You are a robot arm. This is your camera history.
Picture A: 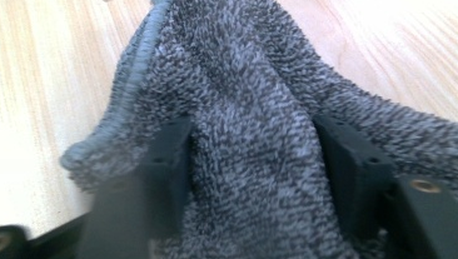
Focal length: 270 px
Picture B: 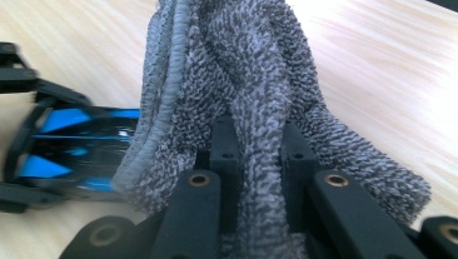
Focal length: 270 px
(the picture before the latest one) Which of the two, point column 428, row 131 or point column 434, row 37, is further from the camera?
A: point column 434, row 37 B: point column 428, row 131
A: point column 434, row 37
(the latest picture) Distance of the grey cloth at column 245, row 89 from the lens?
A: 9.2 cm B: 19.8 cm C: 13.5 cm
A: 9.2 cm
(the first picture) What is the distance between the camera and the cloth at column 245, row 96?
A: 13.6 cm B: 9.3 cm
B: 9.3 cm
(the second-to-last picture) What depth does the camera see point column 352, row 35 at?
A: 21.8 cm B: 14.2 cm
B: 14.2 cm
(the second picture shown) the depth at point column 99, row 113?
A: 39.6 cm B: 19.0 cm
B: 19.0 cm
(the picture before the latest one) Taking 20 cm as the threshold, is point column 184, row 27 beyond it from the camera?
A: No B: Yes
A: No
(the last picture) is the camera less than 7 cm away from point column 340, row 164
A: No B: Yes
A: No
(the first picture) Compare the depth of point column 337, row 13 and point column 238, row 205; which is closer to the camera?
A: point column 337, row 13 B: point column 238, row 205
B: point column 238, row 205
